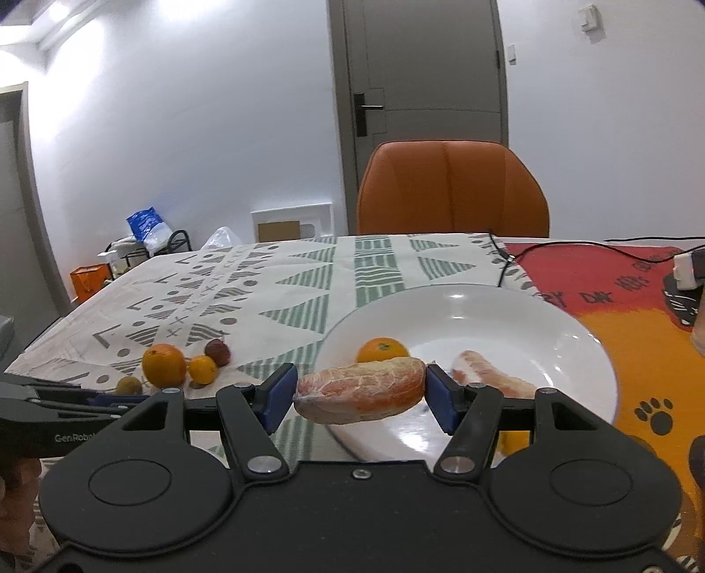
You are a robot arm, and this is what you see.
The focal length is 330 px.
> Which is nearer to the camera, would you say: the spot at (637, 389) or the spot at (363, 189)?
The spot at (637, 389).
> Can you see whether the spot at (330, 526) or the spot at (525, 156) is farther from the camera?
The spot at (525, 156).
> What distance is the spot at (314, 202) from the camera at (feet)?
5.6 ft.
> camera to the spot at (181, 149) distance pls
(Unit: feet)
5.2 ft.
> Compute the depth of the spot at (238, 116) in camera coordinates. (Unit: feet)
5.0 ft.
